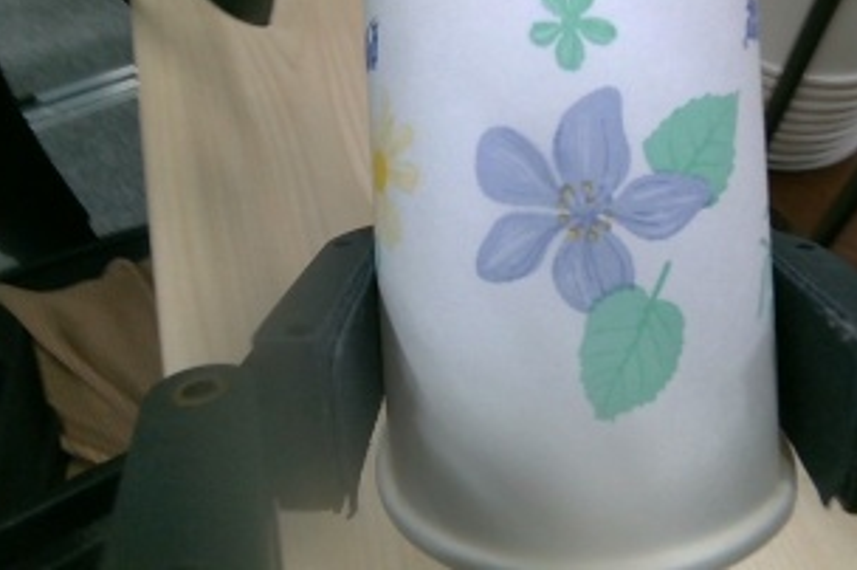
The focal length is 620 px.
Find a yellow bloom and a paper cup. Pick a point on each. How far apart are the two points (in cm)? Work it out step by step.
Yellow bloom: pixel (396, 173), depth ≈ 6.6 cm
Paper cup: pixel (584, 450), depth ≈ 6.1 cm
Difference in the image plane ≈ 3.4 cm
Depth difference = 6.6 - 6.1 = 0.5 cm
Straight-line distance = √(difference in the image plane² + depth difference²) = √(3.4² + 0.5²) = 3.4 cm
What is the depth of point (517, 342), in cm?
6.1
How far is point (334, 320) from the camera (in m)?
0.066
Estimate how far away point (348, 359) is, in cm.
6.6
